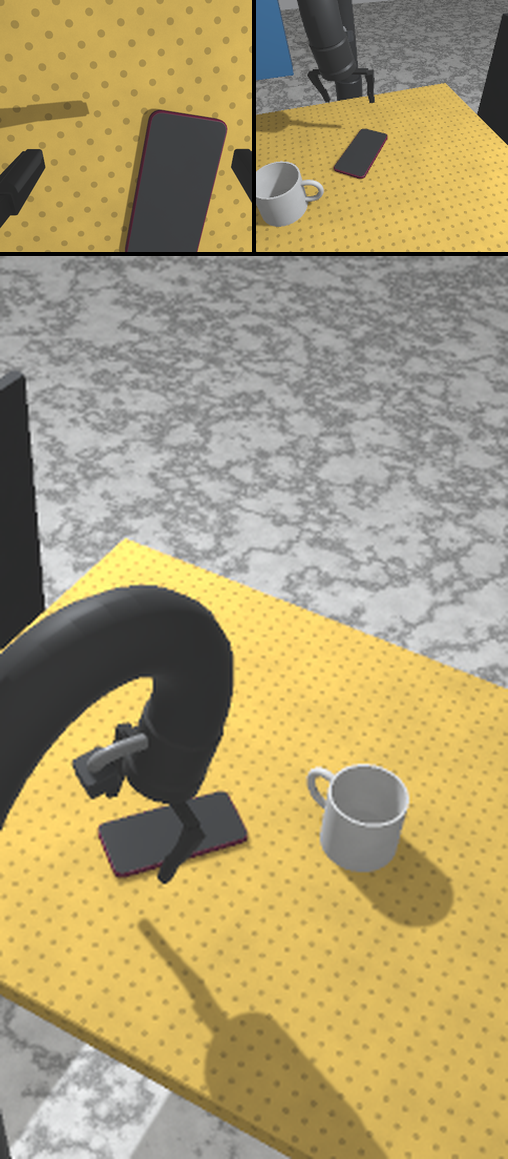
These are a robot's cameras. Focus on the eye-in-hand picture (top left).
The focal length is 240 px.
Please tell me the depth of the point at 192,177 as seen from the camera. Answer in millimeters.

229 mm

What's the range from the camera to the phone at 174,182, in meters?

0.229 m

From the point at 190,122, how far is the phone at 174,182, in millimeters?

59 mm

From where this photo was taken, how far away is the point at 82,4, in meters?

0.199 m

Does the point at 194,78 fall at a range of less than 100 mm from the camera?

No

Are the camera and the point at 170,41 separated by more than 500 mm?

No

